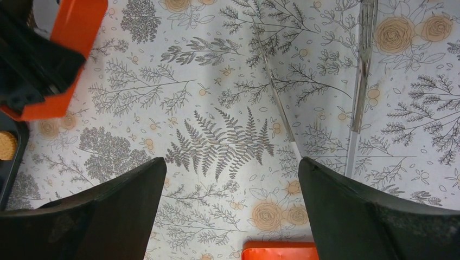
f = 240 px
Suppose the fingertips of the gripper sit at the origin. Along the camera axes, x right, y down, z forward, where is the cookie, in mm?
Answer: [-350, -3, 215]
